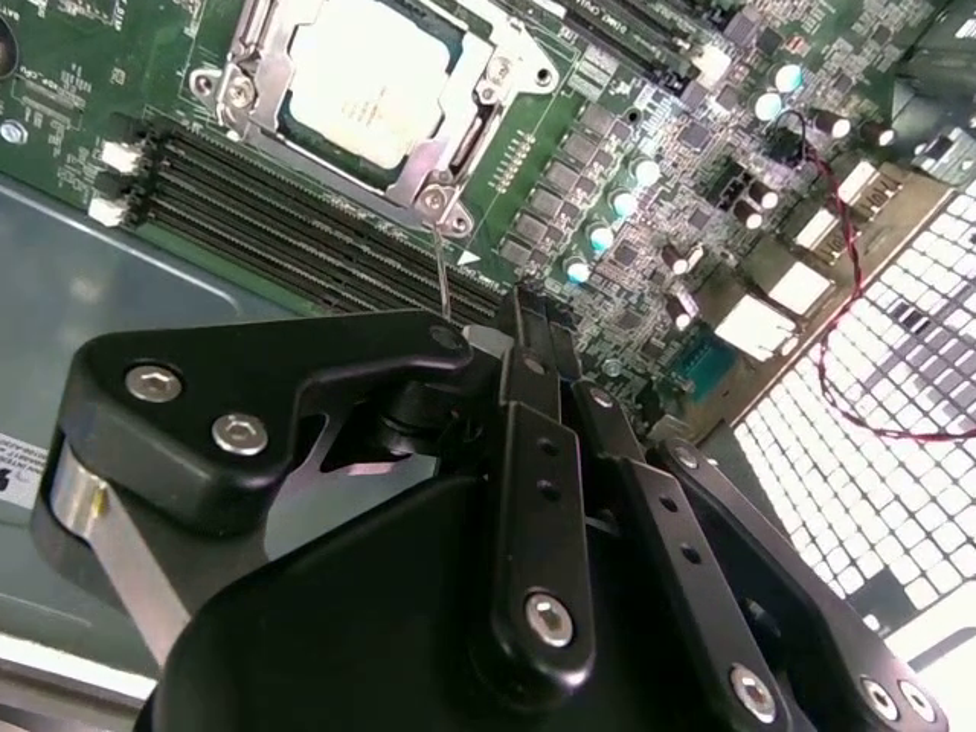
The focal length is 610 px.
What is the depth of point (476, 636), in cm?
6.2
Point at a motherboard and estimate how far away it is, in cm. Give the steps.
Position in the image: (587, 151)
Endpoints: (89, 214), (877, 214)
Apparent span = 877 − 89 = 788 px
True span ≈ 25.9 cm
Distance from the camera = focal length × true span / apparent span = 610 × 25.9 / 788 = 20.0 cm
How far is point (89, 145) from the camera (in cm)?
20.4
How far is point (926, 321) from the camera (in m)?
0.16
